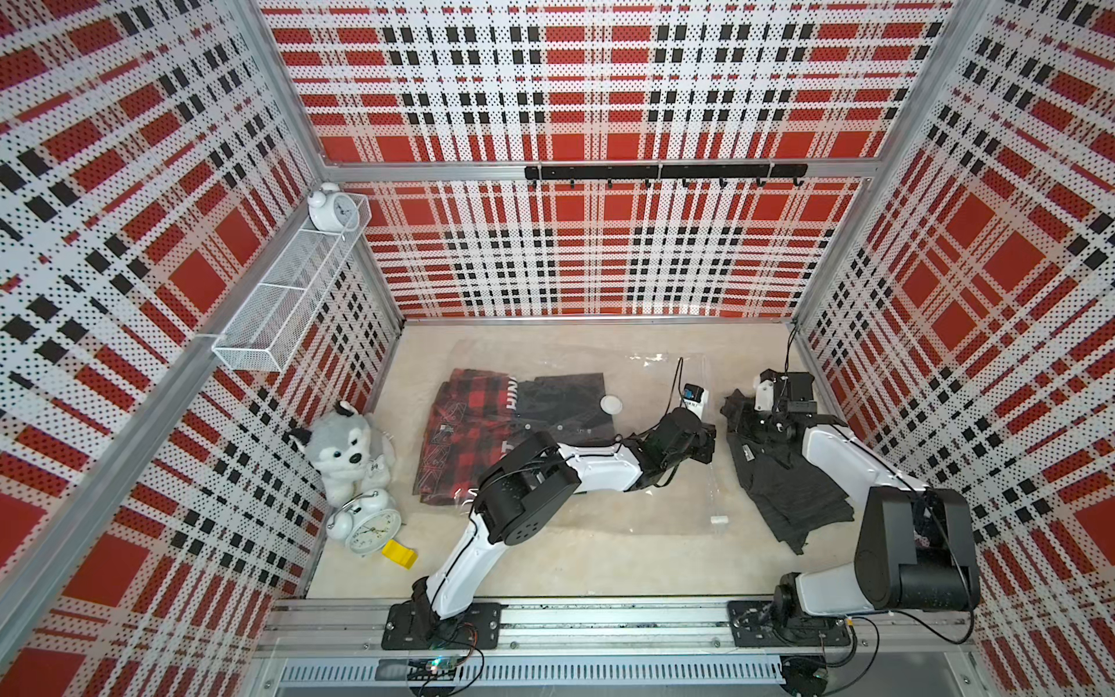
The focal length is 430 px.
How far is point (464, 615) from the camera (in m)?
0.659
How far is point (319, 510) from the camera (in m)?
0.909
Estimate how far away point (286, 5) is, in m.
0.715
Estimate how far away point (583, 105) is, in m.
0.835
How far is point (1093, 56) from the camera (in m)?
0.556
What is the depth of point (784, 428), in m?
0.679
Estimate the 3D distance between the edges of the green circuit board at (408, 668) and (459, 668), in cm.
10.5
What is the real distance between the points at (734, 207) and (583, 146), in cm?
38.8
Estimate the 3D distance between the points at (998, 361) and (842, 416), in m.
0.427
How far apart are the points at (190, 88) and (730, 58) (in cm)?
87.2
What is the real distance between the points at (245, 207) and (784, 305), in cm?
127.9
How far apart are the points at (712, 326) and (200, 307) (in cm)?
112.8
